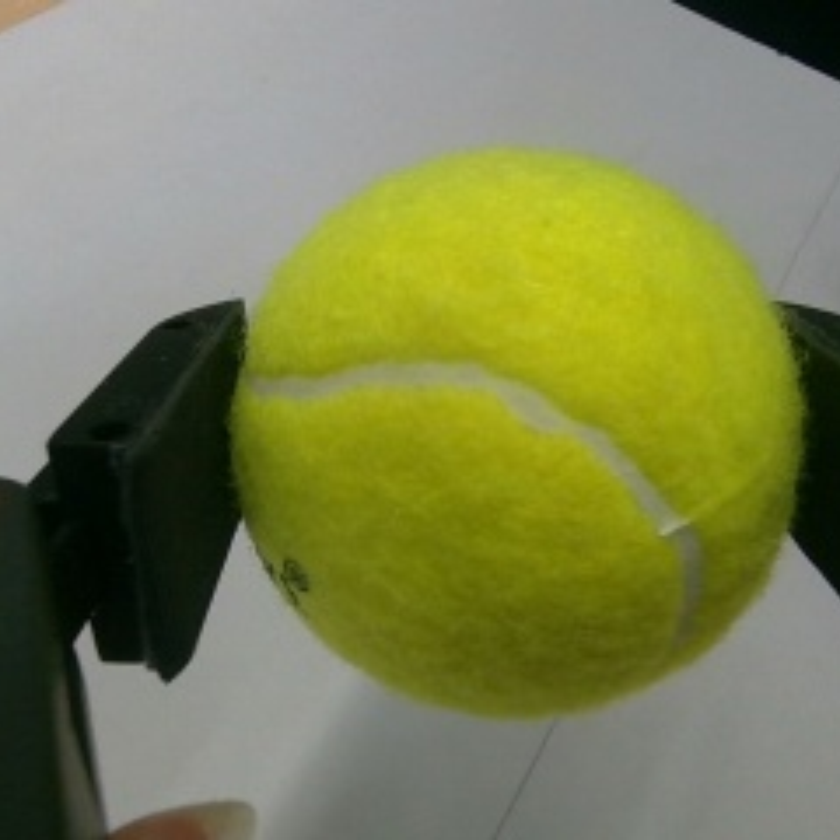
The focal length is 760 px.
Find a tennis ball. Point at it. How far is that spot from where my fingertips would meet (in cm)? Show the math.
Where the fingertips would meet: at (488, 387), depth ≈ 10.8 cm
Tennis ball: at (519, 393), depth ≈ 7.5 cm
Forward = object depth − fingertip depth = 7.5 − 10.8 = -3.3 cm
Right of the fingertips ≈ 0.2 cm
Down from the fingertips ≈ 0.2 cm
Distance = √(forward² + right² + down²) = √((-3.3)² + 0.2² + 0.2²) = 3.3 cm
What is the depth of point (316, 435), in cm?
8.2
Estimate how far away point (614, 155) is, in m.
0.311
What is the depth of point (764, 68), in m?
0.371
